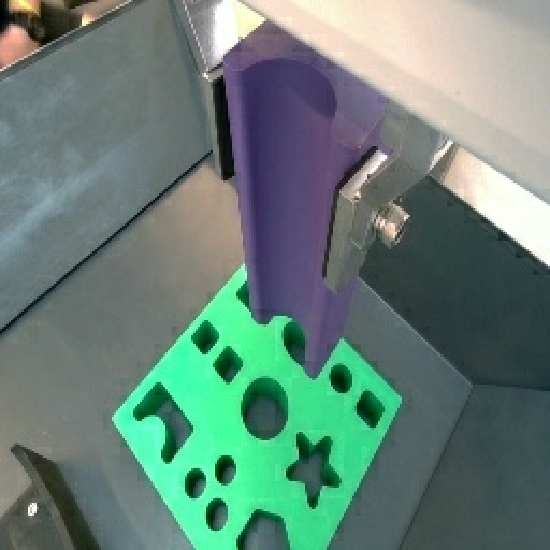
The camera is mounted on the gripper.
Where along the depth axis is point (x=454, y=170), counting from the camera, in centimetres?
59.7 centimetres.

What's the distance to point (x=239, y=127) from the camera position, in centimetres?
14.0 centimetres.

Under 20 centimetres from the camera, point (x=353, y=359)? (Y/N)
N.

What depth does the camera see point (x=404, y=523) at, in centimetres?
37.0 centimetres.

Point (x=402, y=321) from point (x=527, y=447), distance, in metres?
0.173 metres.

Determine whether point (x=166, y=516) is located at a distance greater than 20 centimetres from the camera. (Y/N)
Y.

